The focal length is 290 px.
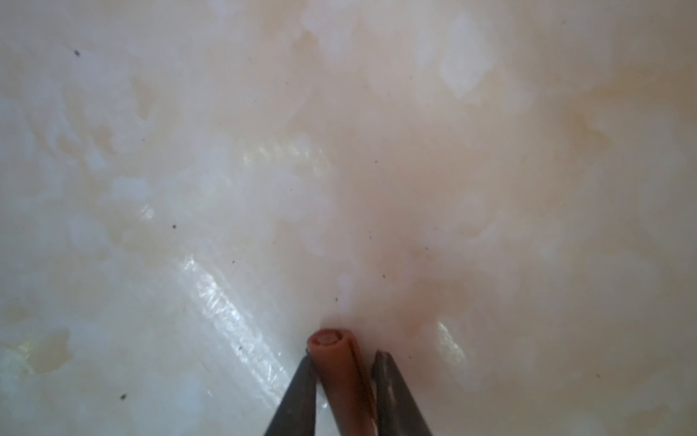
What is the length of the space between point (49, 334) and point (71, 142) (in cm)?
6.4

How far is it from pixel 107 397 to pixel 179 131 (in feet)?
0.308

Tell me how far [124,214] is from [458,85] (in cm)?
11.4

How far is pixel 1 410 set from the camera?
107 mm

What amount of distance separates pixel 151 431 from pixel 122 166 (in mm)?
89

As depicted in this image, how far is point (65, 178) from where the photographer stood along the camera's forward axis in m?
0.093

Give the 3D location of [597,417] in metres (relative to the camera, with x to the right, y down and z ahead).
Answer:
(0.084, 0.063, 0.102)

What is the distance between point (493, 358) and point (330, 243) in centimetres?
6.6

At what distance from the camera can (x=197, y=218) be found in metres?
0.094

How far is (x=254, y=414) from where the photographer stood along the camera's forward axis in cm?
10.5

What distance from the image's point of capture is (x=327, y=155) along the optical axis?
3.55 inches

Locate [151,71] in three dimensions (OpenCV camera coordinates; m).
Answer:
(-0.062, -0.043, 0.087)

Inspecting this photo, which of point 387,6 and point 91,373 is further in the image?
point 91,373

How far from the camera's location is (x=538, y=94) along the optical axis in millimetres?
86

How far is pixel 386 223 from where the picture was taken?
3.67 inches

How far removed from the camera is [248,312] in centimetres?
9.9

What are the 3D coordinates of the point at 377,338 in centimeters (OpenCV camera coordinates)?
(1.0, 3.8, 9.9)

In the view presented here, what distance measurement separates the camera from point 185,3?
0.084m

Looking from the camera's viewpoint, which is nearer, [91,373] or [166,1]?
[166,1]

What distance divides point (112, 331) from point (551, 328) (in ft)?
0.490
